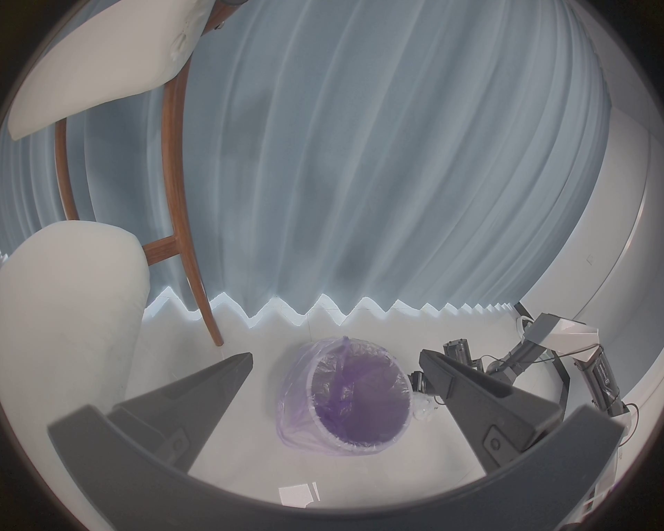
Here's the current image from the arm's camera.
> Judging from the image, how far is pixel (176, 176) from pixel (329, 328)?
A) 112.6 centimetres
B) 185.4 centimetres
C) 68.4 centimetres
C
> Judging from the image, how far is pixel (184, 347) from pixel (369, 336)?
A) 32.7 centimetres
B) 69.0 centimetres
B
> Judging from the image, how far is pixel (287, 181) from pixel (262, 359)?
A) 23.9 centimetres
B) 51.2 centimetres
B
